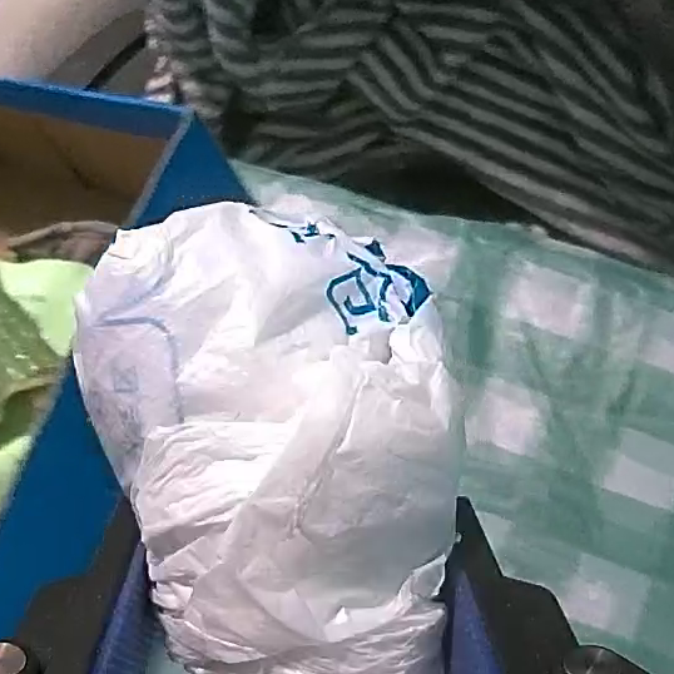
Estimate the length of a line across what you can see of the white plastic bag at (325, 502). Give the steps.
Physical size: about 4.6 cm
Endpoints: (150, 562), (460, 457)
Size in the image = sqrt((460 - 150)^2 + (562 - 457)^2) = 327 px
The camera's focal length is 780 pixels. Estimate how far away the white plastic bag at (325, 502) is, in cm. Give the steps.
Distance = focal length * physical size / size in the image = 780 * 4.6 / 327 = 11.0 cm
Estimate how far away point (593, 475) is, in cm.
32.2
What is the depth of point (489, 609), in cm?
9.4
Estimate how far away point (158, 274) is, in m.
0.11
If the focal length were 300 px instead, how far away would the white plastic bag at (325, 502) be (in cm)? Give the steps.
Distance = focal length * physical size / size in the image = 300 * 4.6 / 327 = 4.2 cm
